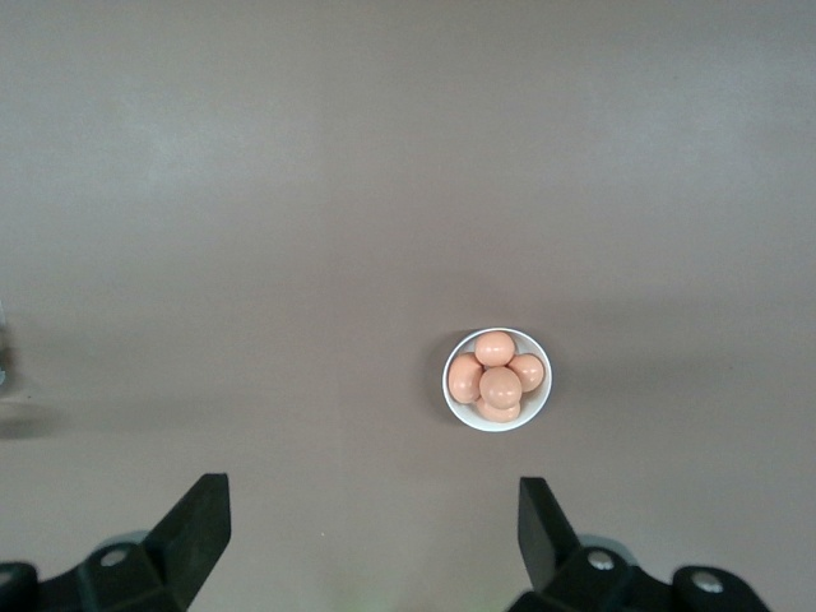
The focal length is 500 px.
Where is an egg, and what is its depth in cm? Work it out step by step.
Location: (528, 366)
Edges: (518, 354), (538, 385)
Size in the image = √((538 − 518)² + (385 − 354)²) = 37 px
Real size ≈ 3.9 cm
Depth = focal length × real size / size in the image = 500 × 3.9 / 37 = 52.7 cm
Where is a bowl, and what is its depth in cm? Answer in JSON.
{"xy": [533, 400], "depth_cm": 54.5}
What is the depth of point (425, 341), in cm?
57.2
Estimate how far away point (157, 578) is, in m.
0.106
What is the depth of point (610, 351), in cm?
57.6
